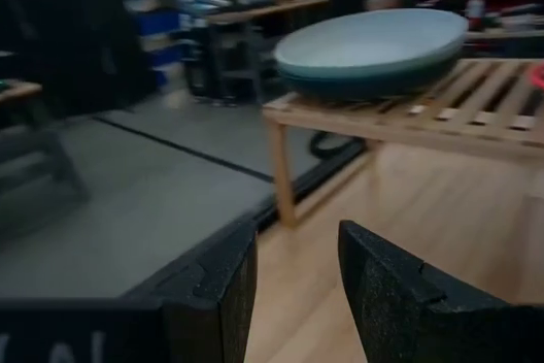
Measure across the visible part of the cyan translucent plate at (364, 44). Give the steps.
True span ≈ 19.0 cm
Edges: (277, 61), (466, 26)
Apparent span = √((466 − 277)² + (61 − 26)²) = 192 px
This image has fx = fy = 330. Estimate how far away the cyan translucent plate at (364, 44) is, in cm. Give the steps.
Depth = focal length × true span ÷ apparent span = 330 × 19.0 ÷ 192 = 32.7 cm
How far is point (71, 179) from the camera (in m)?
2.541
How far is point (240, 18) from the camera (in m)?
3.575
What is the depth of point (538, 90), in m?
0.299
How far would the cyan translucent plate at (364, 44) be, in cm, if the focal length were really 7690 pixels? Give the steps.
Depth = focal length × true span ÷ apparent span = 7690 × 19.0 ÷ 192 = 761.0 cm
